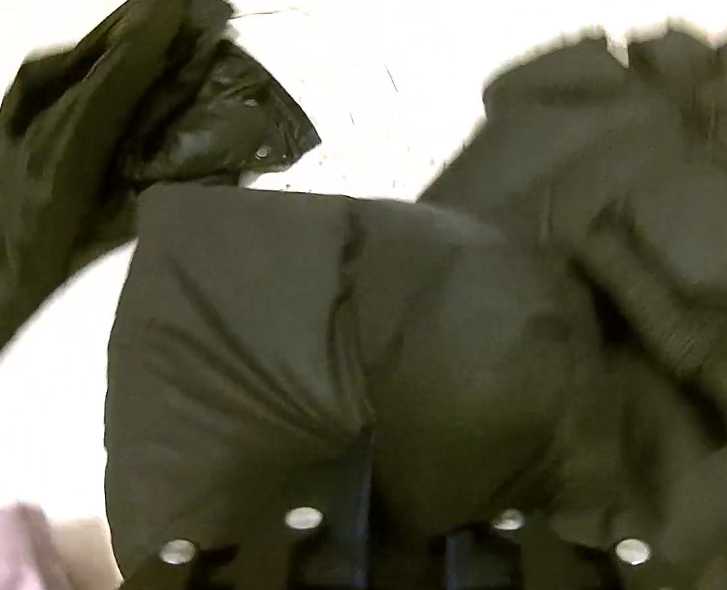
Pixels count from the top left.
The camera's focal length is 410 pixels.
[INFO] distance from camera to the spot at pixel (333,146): 13.7 inches
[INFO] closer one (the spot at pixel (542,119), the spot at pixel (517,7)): The spot at pixel (542,119)
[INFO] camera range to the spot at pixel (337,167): 13.0 inches
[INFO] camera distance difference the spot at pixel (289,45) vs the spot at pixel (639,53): 9.7 inches
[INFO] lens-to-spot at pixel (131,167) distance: 11.6 inches
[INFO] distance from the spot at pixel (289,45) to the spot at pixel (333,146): 8.7 inches
